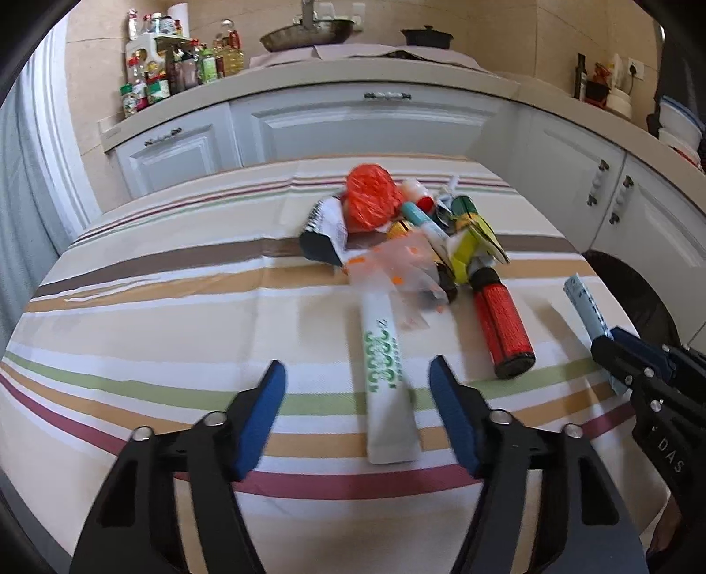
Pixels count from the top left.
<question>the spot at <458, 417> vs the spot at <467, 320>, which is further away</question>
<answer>The spot at <467, 320></answer>
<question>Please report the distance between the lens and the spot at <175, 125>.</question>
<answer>470 millimeters</answer>
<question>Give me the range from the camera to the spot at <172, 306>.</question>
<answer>168 millimeters</answer>
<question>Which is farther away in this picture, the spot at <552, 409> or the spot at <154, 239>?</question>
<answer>The spot at <154, 239></answer>
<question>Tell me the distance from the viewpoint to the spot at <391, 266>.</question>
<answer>132 millimeters</answer>
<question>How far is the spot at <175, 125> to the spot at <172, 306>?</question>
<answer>628 millimeters</answer>
